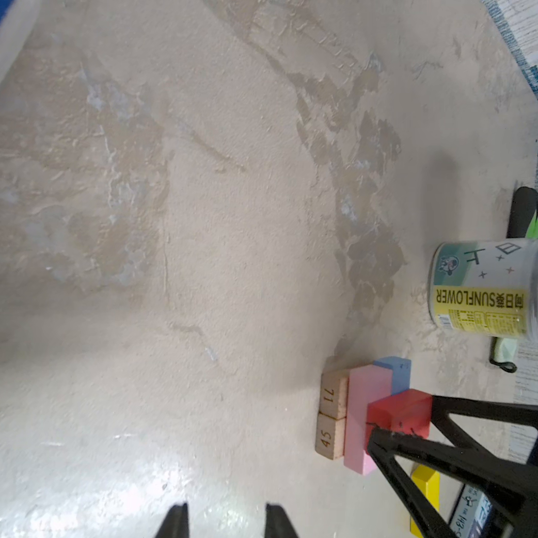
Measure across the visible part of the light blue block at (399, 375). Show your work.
True size: about 2.7 cm
Opposite edges: (388, 356), (407, 388)
Size in pixels = sqrt((407 - 388)^2 + (388 - 356)^2) = 37 px
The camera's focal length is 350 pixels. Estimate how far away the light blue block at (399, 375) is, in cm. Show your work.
Depth = focal length * true size / size in pixels = 350 * 2.7 / 37 = 25.5 cm
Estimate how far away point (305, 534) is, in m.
0.234
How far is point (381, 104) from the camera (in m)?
0.257
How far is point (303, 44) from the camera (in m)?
0.200
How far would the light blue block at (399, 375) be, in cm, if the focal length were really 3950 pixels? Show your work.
Depth = focal length * true size / size in pixels = 3950 * 2.7 / 37 = 288.2 cm
